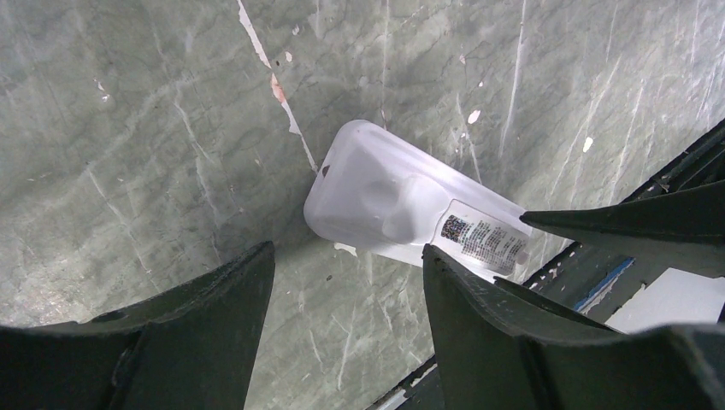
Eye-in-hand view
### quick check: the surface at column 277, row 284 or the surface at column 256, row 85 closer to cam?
The surface at column 256, row 85

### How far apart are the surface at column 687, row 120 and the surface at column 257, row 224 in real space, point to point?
13.6 inches

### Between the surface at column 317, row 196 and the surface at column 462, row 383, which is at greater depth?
The surface at column 317, row 196

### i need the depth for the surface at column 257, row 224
5.8 inches

